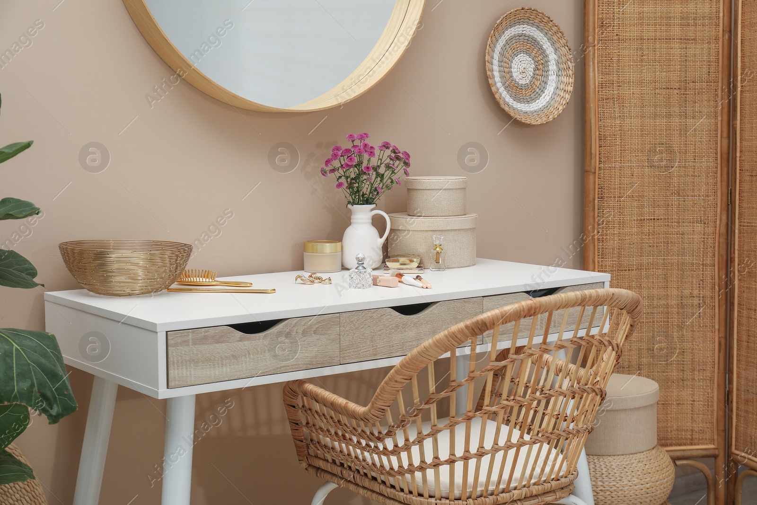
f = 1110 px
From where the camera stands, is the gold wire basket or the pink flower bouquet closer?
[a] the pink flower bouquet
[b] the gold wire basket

[b] the gold wire basket

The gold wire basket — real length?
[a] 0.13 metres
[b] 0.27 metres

[b] 0.27 metres

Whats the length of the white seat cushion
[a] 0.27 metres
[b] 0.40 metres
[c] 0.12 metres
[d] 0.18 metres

[b] 0.40 metres

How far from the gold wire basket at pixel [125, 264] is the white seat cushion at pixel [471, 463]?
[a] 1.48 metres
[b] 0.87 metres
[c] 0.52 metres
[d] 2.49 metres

[b] 0.87 metres

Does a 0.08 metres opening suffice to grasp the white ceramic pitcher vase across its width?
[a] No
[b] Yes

[a] No

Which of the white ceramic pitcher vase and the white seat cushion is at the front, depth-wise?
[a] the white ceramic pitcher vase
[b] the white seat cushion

[b] the white seat cushion

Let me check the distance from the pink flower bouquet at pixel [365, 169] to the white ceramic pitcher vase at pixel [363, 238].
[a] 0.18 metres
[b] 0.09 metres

[a] 0.18 metres

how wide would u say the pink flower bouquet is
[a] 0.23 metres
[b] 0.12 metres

[a] 0.23 metres

